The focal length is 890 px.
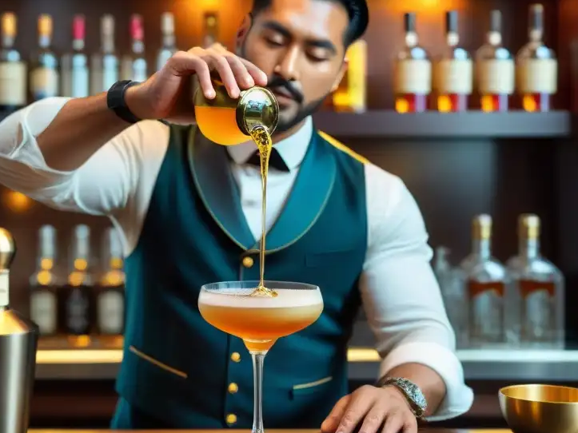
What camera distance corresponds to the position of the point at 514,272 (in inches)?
105

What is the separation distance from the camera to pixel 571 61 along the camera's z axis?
107 inches

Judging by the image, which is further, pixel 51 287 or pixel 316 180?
pixel 51 287

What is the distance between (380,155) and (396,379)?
5.49 ft

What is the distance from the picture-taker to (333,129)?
2.60m

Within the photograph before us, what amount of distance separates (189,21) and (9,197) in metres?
0.81

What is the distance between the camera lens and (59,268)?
9.26 ft

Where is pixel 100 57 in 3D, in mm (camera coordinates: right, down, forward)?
(-586, -495, 2749)

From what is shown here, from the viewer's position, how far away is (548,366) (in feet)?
7.89

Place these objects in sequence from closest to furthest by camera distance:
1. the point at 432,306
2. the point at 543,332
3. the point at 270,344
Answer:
the point at 270,344, the point at 432,306, the point at 543,332

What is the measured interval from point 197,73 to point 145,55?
1.78 metres

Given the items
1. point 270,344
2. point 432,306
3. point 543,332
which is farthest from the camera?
point 543,332

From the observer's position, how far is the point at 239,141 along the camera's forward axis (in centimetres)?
121

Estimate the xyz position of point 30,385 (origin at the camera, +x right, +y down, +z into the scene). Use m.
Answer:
(-0.32, 0.21, 1.08)

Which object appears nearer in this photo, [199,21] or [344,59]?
[344,59]

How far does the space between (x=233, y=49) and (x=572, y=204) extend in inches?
45.6

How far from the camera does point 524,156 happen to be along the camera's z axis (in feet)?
9.53

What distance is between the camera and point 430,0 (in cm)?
289

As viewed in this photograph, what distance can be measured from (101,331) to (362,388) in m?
1.63

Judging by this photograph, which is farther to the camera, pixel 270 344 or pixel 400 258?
pixel 400 258

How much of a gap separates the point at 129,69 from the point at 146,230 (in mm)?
1103

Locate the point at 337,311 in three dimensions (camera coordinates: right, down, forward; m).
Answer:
(0.10, 0.19, 1.74)

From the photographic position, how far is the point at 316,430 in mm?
1192
